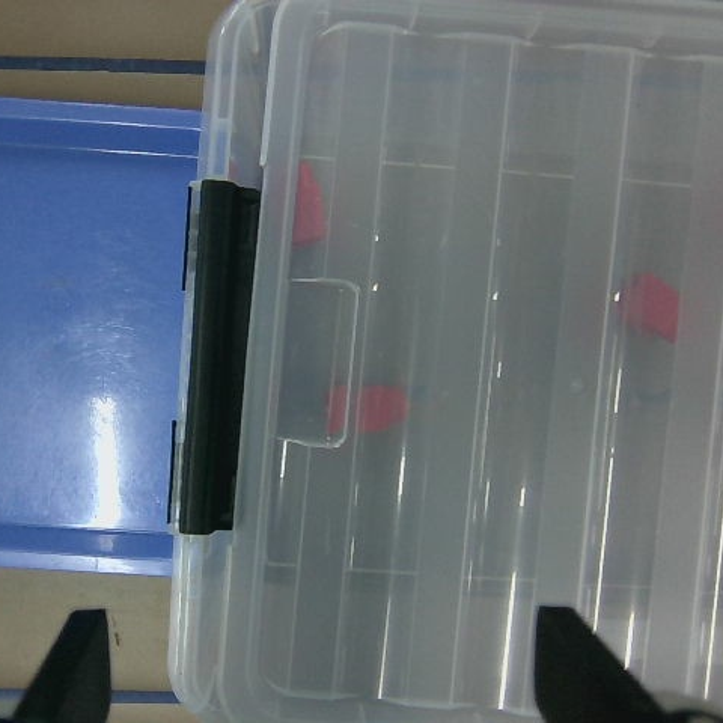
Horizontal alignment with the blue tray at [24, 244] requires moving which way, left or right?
Left, judging by the image.
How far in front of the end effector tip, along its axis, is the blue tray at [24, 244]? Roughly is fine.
The blue tray at [24, 244]: 37 centimeters.
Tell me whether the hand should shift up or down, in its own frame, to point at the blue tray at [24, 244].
Move the gripper up.
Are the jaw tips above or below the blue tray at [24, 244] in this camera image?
The jaw tips appear below the blue tray at [24, 244] in the camera image.
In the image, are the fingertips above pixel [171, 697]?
Yes.
